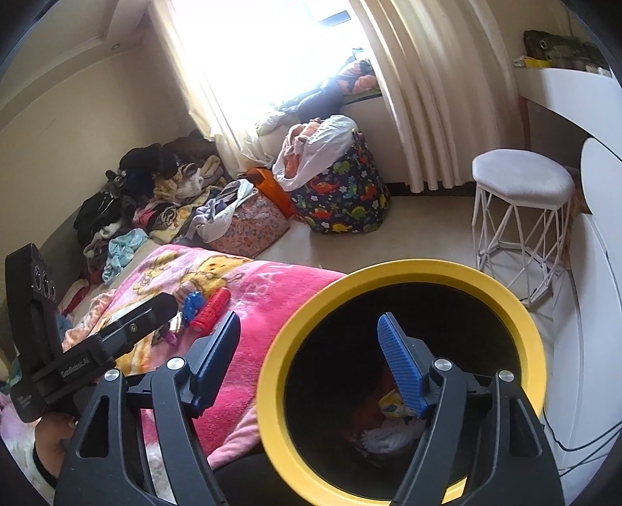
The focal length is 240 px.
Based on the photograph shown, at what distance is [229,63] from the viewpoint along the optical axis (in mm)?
1362

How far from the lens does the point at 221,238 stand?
1394mm

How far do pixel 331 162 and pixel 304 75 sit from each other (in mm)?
1019

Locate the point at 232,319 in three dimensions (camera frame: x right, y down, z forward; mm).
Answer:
(-38, 32, 111)

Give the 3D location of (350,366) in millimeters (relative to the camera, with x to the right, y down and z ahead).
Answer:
(53, 145, 285)

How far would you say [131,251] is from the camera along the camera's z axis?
45.48 inches

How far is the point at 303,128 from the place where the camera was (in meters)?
1.081

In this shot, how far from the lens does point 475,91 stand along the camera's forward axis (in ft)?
2.166

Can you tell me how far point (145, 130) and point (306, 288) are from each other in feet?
8.886

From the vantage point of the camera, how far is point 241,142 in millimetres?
1562

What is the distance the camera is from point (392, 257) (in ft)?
3.445

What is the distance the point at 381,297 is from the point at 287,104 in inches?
63.41

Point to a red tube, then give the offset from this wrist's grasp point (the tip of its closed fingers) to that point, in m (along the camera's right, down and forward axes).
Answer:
(212, 307), offset (-0.160, 0.047, 0.231)

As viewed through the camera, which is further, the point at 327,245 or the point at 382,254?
the point at 327,245

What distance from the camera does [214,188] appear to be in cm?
176.5

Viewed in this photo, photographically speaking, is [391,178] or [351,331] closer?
[351,331]

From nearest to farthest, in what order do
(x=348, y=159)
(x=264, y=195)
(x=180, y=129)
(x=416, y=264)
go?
(x=416, y=264) → (x=348, y=159) → (x=264, y=195) → (x=180, y=129)

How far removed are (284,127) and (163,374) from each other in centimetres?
173.8
